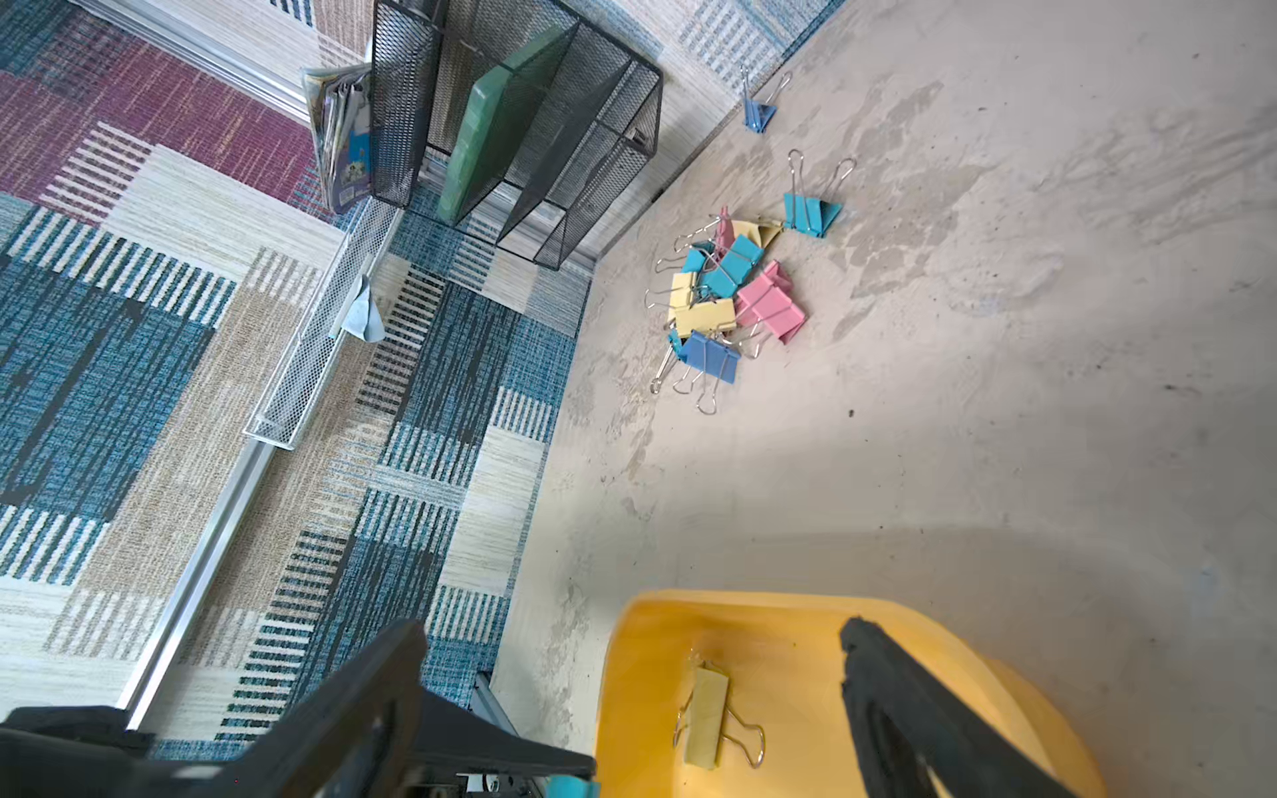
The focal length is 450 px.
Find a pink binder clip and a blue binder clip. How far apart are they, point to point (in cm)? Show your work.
Pink binder clip: at (765, 306), depth: about 34.8 cm
Blue binder clip: at (809, 214), depth: about 35.2 cm
Gap in the image plane: about 7.7 cm
Depth gap = 35.2 - 34.8 = 0.4 cm
Distance = sqrt(gap in the image plane^2 + depth gap^2) = sqrt(7.7^2 + 0.4^2) = 7.7 cm
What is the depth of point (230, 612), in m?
0.601
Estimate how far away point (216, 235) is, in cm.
65.9
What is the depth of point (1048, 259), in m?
0.211
